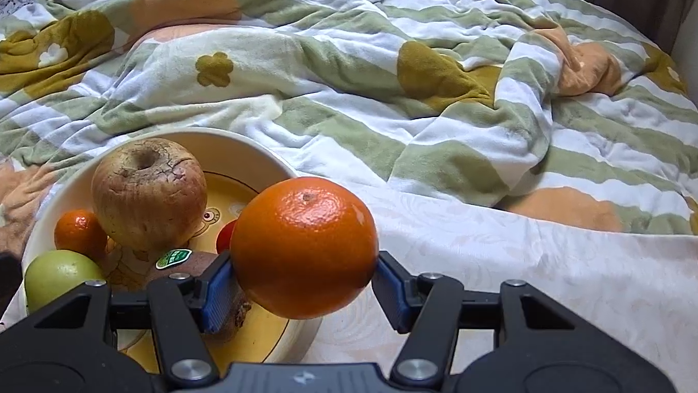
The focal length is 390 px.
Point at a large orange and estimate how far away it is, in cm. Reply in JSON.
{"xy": [304, 242], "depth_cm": 12.0}
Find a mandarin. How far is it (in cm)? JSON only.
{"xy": [79, 230], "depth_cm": 20.5}
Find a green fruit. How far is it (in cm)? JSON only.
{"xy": [53, 272], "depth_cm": 17.0}
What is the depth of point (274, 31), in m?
0.619
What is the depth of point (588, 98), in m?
0.572
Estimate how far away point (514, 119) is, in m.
0.441
